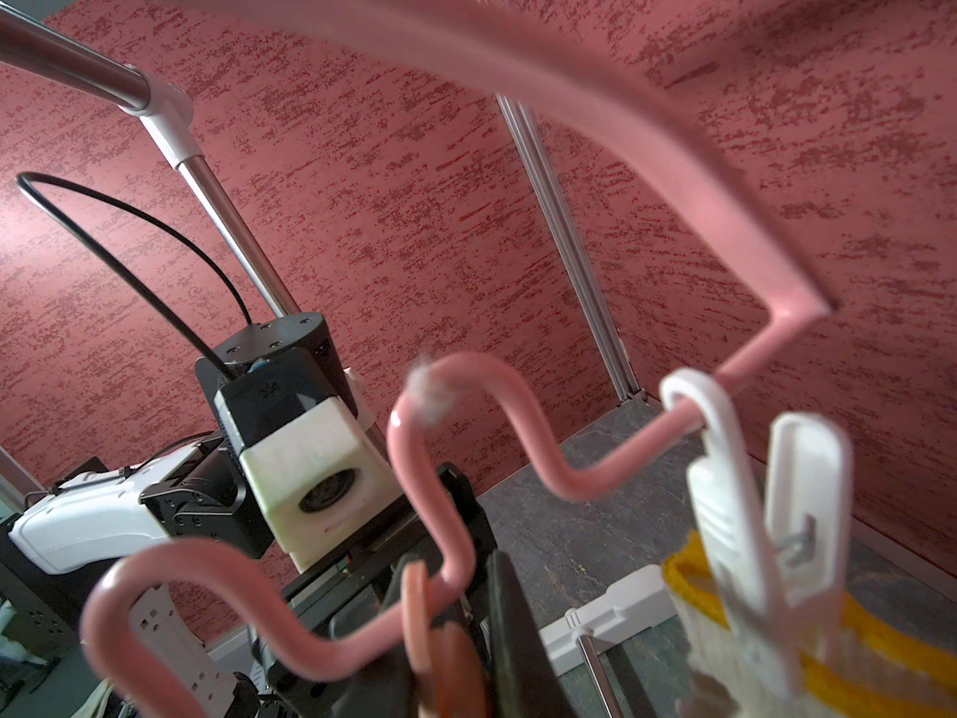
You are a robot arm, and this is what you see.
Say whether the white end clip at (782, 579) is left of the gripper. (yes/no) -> no
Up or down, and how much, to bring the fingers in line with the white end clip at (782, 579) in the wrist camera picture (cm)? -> up 1.5
